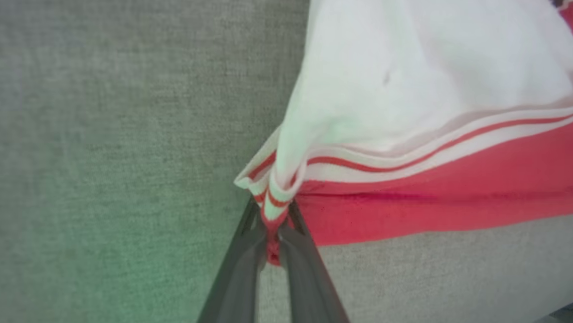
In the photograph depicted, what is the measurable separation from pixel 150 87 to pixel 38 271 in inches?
3.22

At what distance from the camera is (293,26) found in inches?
3.46

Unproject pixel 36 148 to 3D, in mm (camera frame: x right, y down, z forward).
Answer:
(-84, -4, 76)

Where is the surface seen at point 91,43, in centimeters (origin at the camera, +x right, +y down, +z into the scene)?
(-6.3, -3.8, 7.4)

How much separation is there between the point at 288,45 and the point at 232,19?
2.2 centimetres

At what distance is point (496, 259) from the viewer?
149 millimetres

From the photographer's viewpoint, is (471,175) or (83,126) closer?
(83,126)

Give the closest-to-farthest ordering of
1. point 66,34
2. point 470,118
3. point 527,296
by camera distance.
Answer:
point 66,34 → point 470,118 → point 527,296

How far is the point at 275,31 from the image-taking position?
0.284ft

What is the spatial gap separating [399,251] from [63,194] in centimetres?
14.8

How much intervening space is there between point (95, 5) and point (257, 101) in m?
0.060

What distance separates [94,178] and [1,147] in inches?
1.21

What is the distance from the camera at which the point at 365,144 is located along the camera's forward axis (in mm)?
97

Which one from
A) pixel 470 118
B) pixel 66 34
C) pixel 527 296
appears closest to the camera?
pixel 66 34

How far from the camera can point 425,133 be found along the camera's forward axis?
4.02 inches

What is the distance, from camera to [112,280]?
9.3 centimetres

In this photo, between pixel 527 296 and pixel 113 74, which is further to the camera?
pixel 527 296

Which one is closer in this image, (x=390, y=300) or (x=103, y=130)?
(x=103, y=130)

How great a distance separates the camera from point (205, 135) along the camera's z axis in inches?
3.49

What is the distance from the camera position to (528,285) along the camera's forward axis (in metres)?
0.170

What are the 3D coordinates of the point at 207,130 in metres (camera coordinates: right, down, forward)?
(-0.029, -0.012, 0.088)

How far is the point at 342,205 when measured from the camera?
0.104 meters

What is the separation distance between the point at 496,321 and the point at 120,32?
0.914ft
